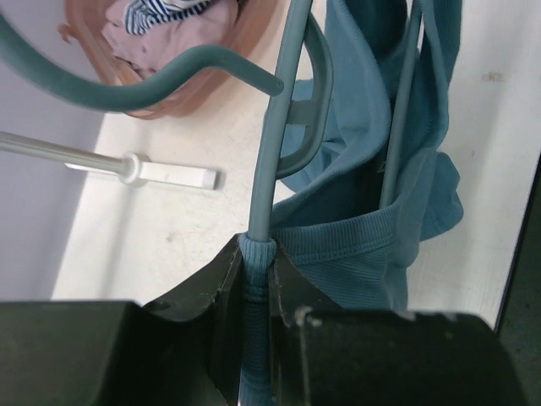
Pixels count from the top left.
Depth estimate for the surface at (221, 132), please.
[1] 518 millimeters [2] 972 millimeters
1
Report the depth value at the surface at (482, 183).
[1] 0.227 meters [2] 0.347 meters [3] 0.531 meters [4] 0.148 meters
2
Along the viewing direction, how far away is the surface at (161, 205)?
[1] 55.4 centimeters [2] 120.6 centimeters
1
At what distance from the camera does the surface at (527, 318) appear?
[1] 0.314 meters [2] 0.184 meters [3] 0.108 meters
1
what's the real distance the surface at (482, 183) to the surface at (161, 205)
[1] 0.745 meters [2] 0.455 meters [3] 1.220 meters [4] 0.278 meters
2
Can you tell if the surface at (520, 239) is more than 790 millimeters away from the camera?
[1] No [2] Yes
1
